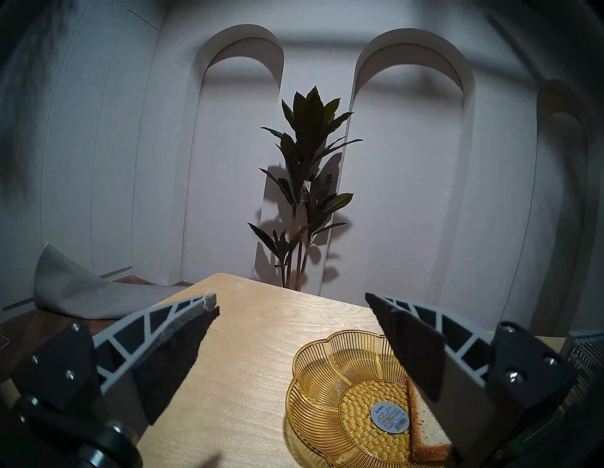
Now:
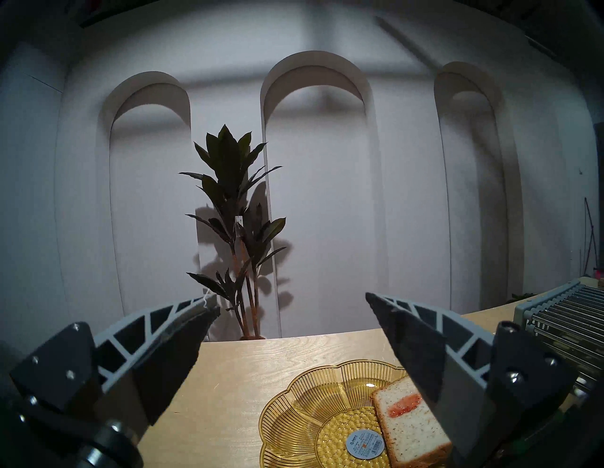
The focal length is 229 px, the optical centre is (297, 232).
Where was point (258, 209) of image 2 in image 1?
[328, 179]
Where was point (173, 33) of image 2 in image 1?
out of view
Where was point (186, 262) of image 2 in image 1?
[248, 214]
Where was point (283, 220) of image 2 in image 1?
[350, 196]
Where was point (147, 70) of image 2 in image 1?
[247, 23]
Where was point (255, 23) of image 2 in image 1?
out of view
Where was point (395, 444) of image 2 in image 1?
[422, 426]
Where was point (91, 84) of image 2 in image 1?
[190, 28]
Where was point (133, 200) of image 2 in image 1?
[213, 146]
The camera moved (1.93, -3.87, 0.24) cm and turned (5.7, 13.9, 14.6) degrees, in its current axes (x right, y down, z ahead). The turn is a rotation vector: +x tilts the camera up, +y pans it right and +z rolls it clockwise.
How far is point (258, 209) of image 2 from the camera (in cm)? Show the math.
Same point in image 1: (328, 179)
Lens distortion: small
Corrected for the turn = (328, 179) rotated by (-5.7, -13.9, -14.6) degrees = (261, 203)
Shift in y = 203 - 209 = -6 px, too small to triangulate
Depth ~ 147.1 cm
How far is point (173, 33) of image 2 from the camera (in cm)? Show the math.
Same point in image 1: out of view, so can't triangulate
Depth ~ 144.6 cm
